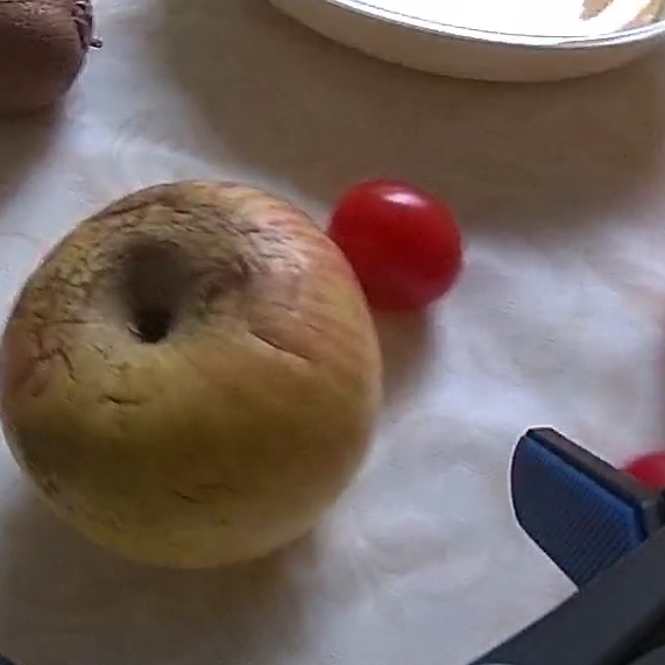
In the picture, is the large wrinkled apple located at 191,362 further left or further right than the red tomato located at 398,237?
Answer:
left
Picture-wise, does getting the red tomato located at 398,237 to the large wrinkled apple require moving it down or up?
Answer:
down
Is the width of the large wrinkled apple smaller than 0.04 metres? (Y/N)
Answer:
N.
